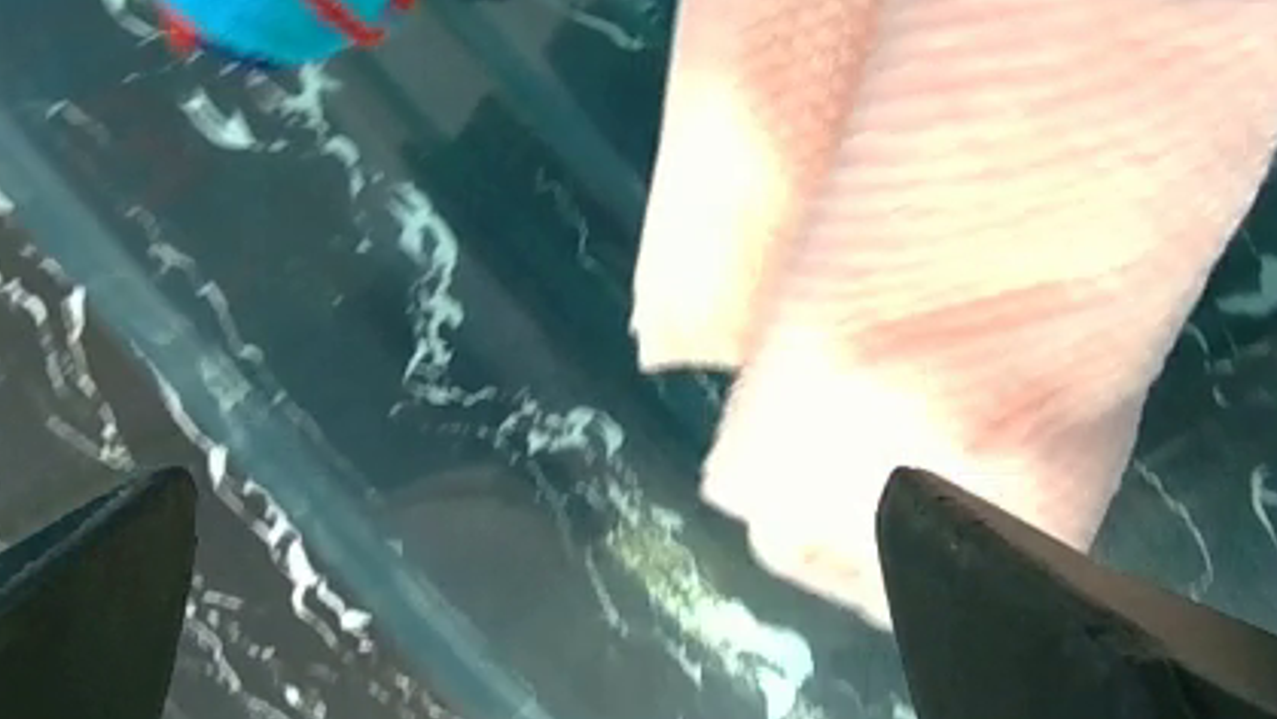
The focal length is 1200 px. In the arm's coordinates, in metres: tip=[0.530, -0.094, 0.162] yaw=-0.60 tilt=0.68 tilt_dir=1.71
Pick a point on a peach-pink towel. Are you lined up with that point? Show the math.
Peach-pink towel: pixel (995, 178)
Going straight down, the gripper lands at: (762, 287)
Offset right in the image ≈ 0.038 m
Offset up in the image ≈ 0.026 m
Image right, in the arm's axes = (cos(yaw), sin(yaw)) = (cos(-0.60), sin(-0.60)) = (0.825, -0.565)
Image up, in the arm's axes = (-sin(yaw), cos(yaw)) = (0.565, 0.825)
Move = offset right · image right + offset up · image up = 0.038 · (0.825, -0.565) + 0.026 · (0.565, 0.825) = (0.046, 0.000) m
Goal = tip + move = (0.530, -0.094) + (0.046, 0.000) = (0.576, -0.094) m
Length of the move = √(0.046² + 0.000²) = 0.046 m
Lined up (within 0.02 m)? 0.046 ≥ 0.02, so no
